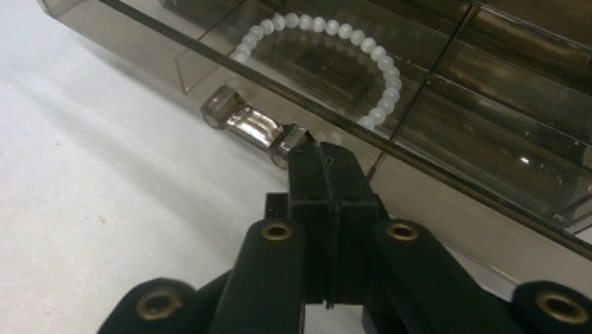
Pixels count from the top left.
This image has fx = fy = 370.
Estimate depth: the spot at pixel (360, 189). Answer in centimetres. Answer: 7.9 centimetres or so.
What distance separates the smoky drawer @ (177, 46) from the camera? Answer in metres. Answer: Maybe 0.096 metres.
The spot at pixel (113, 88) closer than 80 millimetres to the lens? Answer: no
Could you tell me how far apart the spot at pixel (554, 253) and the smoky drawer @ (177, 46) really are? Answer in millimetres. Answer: Best guess: 100 millimetres.
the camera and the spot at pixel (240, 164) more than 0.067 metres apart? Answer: yes
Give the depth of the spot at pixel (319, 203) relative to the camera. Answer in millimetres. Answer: The spot at pixel (319, 203) sits about 76 millimetres away.
